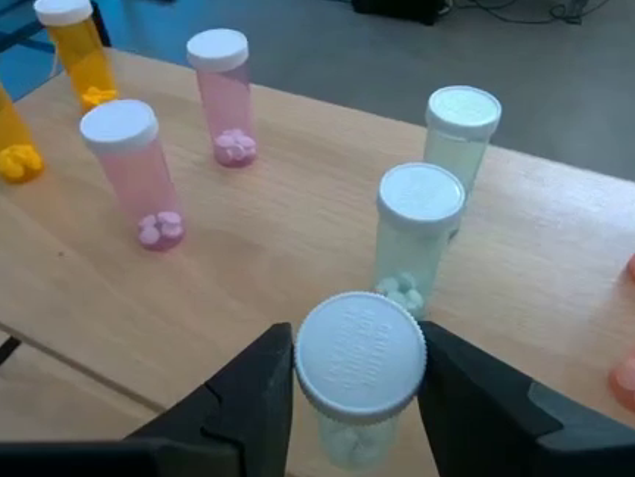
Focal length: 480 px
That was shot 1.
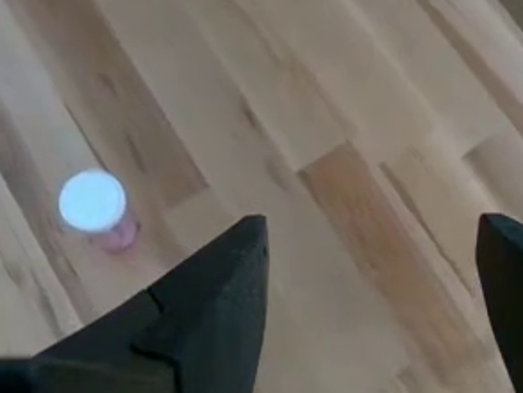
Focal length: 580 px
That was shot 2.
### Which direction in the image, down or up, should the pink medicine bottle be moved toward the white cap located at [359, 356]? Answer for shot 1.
down

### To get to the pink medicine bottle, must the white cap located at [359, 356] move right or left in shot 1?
left

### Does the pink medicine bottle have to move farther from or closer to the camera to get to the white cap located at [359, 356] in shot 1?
closer

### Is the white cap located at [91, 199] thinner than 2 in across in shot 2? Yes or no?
yes

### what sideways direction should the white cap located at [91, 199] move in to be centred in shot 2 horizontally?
right

